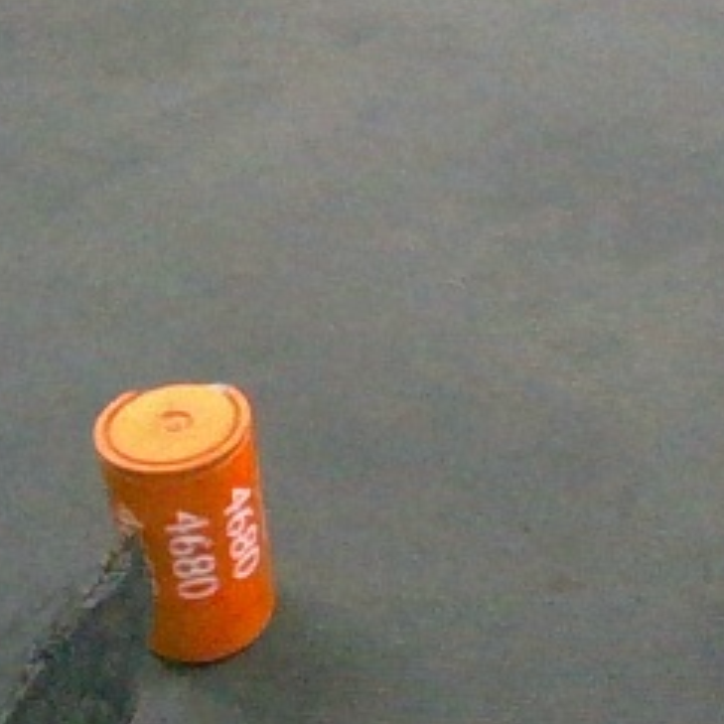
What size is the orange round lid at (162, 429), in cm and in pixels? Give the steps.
True span ≈ 4.2 cm
Edges: (96, 429), (242, 429)
Span in pixels = 242 - 96 = 146 px
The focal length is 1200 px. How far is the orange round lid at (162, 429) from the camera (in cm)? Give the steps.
Distance from the camera = focal length · true span / span in pixels = 1200 · 4.2 / 146 = 34.5 cm
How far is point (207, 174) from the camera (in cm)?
70.2
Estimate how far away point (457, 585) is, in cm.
40.6
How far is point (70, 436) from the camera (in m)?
0.475
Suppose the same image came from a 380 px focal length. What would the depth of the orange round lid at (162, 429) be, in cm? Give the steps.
Distance from the camera = focal length · true span / span in pixels = 380 · 4.2 / 146 = 10.9 cm
